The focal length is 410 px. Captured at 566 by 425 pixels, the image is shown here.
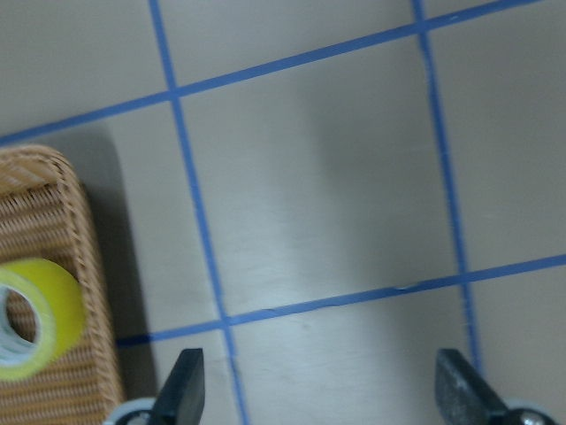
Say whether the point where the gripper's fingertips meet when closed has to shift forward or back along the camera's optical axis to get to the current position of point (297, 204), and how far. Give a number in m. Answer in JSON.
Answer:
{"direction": "forward", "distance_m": 0.242}

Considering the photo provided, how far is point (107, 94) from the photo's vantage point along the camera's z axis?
0.410 metres

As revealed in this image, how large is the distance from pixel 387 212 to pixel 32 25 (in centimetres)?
40.0

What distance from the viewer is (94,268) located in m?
0.359

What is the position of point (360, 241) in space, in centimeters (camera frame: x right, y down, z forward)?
(7.3, 2.6, 40.0)

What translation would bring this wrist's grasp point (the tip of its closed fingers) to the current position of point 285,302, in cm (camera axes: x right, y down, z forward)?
(-1.3, 3.1, 25.3)

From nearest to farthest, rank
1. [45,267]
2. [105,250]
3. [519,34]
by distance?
[519,34] → [45,267] → [105,250]

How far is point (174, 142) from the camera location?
40.8cm

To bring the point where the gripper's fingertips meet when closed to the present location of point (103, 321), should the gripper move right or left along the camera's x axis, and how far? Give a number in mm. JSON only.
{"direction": "left", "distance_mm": 175}

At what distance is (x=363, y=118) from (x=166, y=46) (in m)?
0.204

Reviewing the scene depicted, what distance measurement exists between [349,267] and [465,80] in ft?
0.673

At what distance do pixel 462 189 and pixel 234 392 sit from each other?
30.6cm

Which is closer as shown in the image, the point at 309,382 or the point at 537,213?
the point at 537,213

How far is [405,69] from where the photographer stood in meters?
0.380

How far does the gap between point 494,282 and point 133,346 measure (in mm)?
371

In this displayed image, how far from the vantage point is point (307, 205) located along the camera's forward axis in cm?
40.2

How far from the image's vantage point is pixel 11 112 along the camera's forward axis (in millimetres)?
421

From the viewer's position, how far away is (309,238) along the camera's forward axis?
1.328ft

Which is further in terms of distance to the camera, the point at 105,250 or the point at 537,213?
the point at 105,250

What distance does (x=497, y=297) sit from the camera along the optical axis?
1.289ft

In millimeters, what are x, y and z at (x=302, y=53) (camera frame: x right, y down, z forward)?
(17, -152, 388)

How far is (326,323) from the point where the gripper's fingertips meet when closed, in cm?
25.8

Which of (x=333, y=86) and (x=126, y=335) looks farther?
(x=126, y=335)

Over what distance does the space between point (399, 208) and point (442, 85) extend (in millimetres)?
120

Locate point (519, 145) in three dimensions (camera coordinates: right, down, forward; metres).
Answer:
(0.216, -0.063, 0.378)

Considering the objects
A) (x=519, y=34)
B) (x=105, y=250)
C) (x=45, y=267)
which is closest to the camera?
(x=519, y=34)

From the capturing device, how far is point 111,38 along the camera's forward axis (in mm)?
404
